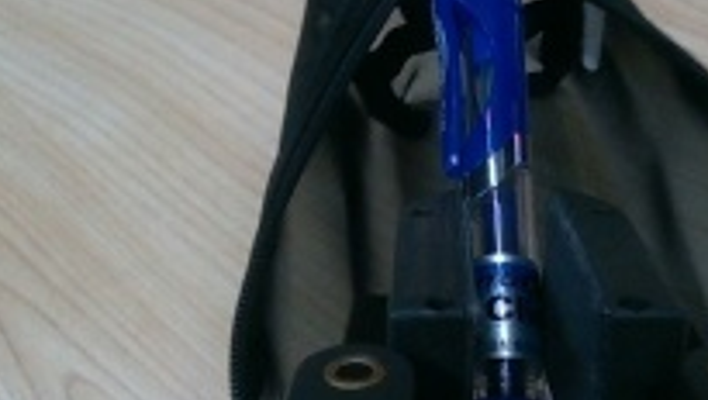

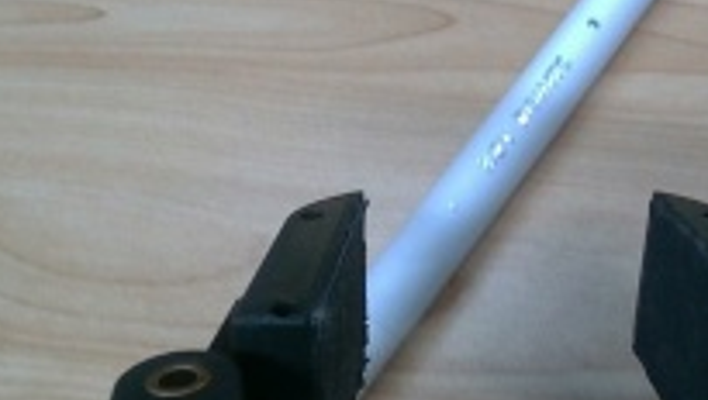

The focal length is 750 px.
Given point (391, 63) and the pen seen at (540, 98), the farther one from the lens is point (391, 63).
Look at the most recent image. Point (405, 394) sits 13.3 cm from the camera.
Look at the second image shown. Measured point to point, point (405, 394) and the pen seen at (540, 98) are 6.0 cm apart.
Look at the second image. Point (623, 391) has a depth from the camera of 12.0 cm.
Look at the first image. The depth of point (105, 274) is 22.8 cm.
